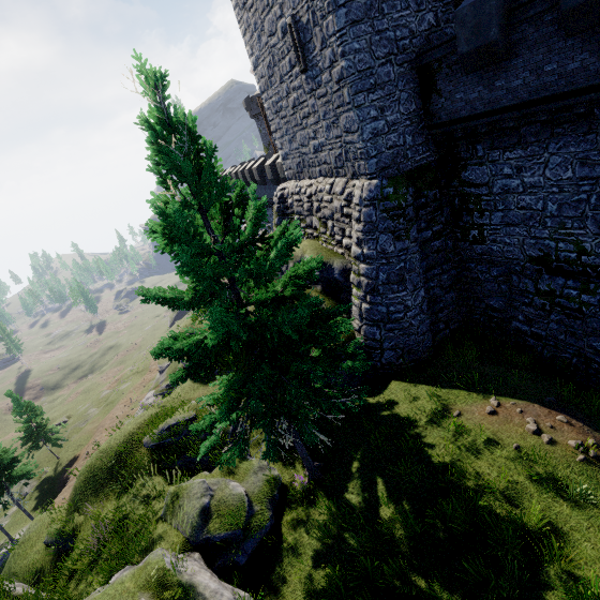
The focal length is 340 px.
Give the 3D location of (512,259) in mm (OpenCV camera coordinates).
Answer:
(8696, -1643, 14211)

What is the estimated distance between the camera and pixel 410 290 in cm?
1436

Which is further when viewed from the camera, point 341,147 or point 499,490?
point 341,147

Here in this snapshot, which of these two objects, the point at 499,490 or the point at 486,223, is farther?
the point at 486,223

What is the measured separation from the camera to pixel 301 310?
749cm

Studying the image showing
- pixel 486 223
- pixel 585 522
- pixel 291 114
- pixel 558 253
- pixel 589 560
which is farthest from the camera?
pixel 291 114

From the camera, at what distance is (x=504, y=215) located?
13.7 metres

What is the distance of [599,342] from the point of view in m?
11.9

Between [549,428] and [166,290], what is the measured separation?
1154 centimetres

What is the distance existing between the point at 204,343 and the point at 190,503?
6115mm

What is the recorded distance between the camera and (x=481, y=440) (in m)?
10.6

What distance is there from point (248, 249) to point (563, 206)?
35.5ft

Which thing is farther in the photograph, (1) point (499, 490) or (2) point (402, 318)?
(2) point (402, 318)

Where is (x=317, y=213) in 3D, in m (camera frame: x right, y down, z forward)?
(0.92, -4.59, 18.33)

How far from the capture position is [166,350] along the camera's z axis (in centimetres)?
891

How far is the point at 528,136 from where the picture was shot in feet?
38.3

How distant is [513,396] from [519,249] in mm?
5914

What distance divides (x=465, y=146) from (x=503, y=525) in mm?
12629

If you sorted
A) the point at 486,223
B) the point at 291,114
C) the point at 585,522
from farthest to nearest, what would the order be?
the point at 291,114 → the point at 486,223 → the point at 585,522

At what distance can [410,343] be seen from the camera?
14.8 meters

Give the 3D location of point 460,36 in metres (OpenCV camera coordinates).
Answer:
(5.09, -8.38, 11.09)

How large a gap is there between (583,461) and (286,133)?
19.0 metres

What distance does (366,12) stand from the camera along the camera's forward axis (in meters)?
12.1
